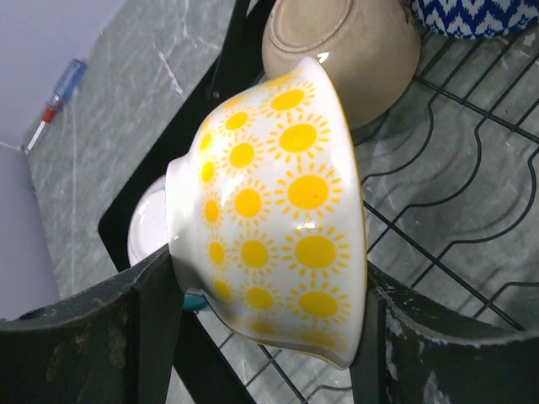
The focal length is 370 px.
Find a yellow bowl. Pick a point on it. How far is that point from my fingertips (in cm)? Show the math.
Where the fingertips would meet: pixel (263, 247), depth ≈ 14.9 cm
Yellow bowl: pixel (276, 203), depth ≈ 9.6 cm
Forward = object depth − fingertip depth = 9.6 − 14.9 = -5.3 cm
Right of the fingertips ≈ 0.6 cm
Down from the fingertips ≈ -1.8 cm
Total distance = √(forward² + right² + down²) = √((-5.3)² + 0.6² + (-1.8)²) = 5.6 cm
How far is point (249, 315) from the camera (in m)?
0.11
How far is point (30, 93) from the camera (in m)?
0.55
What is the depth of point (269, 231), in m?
0.10
